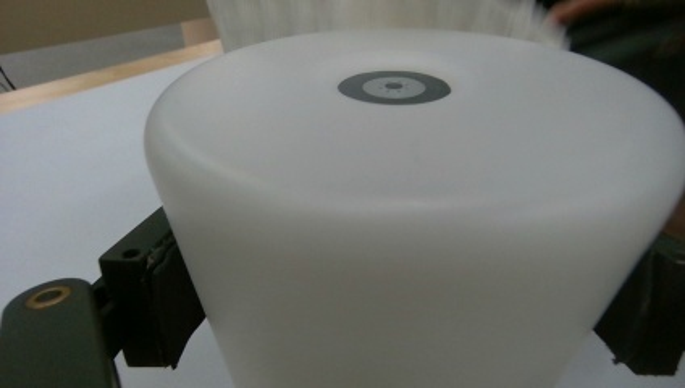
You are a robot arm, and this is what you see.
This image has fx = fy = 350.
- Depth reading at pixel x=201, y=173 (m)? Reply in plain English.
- The depth is 0.053 meters.
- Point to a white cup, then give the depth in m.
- x=404, y=227, 0.046 meters
